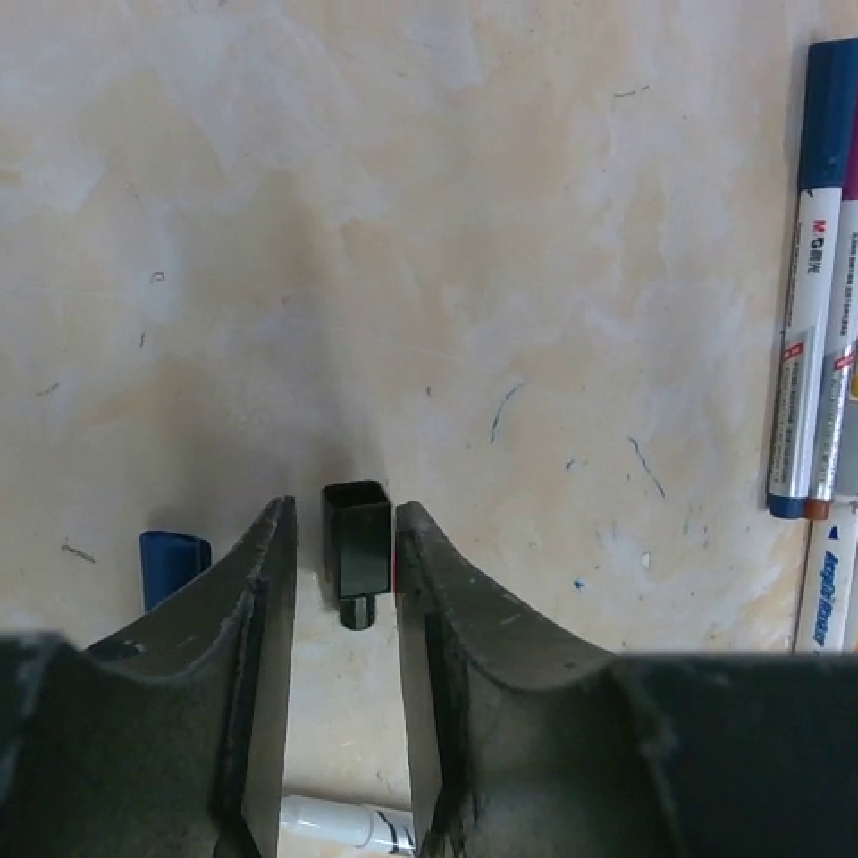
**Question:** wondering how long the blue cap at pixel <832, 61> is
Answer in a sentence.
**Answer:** That's around 39 millimeters.

